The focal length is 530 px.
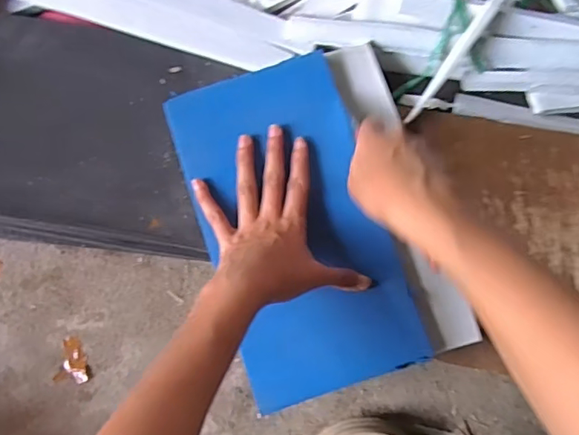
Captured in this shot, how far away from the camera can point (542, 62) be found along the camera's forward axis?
493 mm

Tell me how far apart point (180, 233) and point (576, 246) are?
0.357 meters

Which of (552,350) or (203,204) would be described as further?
(203,204)

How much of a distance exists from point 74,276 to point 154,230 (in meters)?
0.116

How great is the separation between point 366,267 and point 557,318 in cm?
20.0

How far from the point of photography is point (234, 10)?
1.729 ft

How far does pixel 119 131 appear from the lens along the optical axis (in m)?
0.513

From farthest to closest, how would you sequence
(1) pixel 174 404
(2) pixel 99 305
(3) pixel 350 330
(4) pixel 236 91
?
(2) pixel 99 305 → (4) pixel 236 91 → (3) pixel 350 330 → (1) pixel 174 404

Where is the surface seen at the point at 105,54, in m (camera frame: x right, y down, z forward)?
(-0.181, -0.160, 0.521)

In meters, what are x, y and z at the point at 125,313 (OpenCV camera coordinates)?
(-0.166, 0.097, 0.534)

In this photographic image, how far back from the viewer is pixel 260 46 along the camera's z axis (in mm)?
516

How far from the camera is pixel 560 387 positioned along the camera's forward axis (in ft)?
0.792

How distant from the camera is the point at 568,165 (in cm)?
48.2

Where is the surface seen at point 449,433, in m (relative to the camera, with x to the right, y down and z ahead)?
(0.154, 0.208, 0.509)

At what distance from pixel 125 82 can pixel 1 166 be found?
14.6 centimetres

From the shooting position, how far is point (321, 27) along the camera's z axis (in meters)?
0.511

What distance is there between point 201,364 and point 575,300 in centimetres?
19.9

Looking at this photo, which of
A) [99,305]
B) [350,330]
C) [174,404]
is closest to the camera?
[174,404]

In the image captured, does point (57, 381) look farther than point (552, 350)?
Yes

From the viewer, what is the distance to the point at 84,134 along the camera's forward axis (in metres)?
0.515

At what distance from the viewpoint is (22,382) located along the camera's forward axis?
1.714 ft

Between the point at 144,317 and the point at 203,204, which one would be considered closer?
the point at 203,204

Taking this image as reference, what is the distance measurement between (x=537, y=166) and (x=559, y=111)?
56mm
